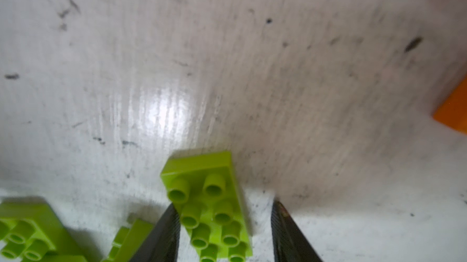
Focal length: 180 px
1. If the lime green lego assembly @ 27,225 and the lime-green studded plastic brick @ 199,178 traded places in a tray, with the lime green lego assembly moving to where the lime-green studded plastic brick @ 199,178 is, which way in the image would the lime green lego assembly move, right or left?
right
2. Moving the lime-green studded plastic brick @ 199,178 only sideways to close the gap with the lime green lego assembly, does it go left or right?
left
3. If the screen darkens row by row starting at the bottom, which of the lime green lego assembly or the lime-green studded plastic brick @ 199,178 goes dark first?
the lime green lego assembly
